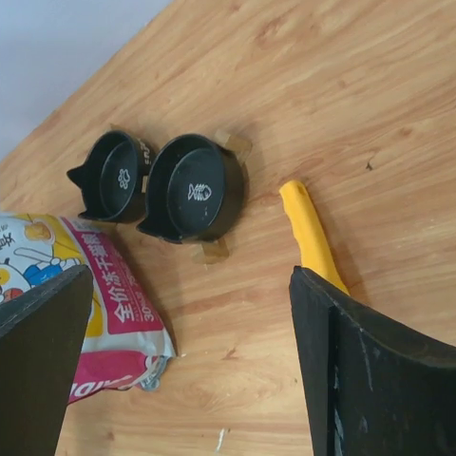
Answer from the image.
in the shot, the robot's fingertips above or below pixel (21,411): above
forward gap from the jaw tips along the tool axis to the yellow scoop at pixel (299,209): 18.5 centimeters
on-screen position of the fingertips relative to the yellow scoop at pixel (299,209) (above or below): below
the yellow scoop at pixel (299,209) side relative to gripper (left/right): right
